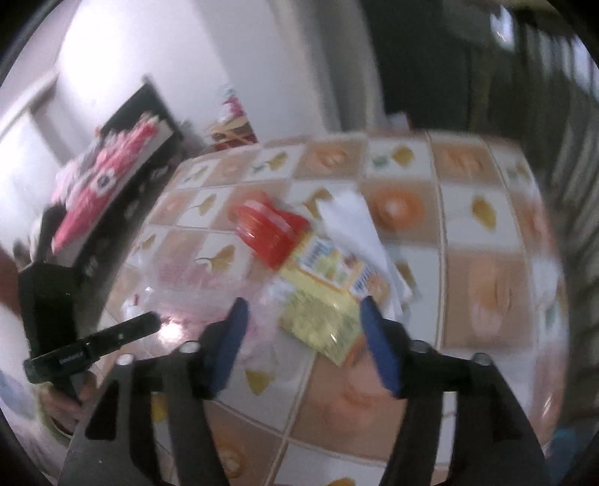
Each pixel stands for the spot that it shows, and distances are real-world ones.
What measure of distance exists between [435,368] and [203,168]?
1.551ft

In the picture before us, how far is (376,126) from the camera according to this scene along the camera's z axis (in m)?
0.67

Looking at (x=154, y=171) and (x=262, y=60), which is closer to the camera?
(x=262, y=60)

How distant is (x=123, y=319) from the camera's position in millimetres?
239

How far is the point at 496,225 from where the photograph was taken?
16.1 centimetres

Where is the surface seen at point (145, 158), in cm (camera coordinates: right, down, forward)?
(-136.8, -76.3, 151.5)

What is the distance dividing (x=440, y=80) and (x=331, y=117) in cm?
42.9

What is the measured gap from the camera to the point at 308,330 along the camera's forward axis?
0.534ft

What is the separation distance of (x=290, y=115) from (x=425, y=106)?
516mm

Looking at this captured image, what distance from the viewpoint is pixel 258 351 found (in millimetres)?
170

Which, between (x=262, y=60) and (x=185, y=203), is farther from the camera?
(x=262, y=60)

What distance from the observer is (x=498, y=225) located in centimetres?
15.9

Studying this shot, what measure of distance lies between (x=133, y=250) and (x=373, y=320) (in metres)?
0.41

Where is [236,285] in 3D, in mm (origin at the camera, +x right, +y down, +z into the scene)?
(-66, 38, 216)

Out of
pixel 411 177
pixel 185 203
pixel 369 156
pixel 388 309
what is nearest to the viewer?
pixel 388 309

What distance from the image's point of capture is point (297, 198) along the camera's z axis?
26.4 centimetres

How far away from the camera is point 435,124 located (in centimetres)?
66.6
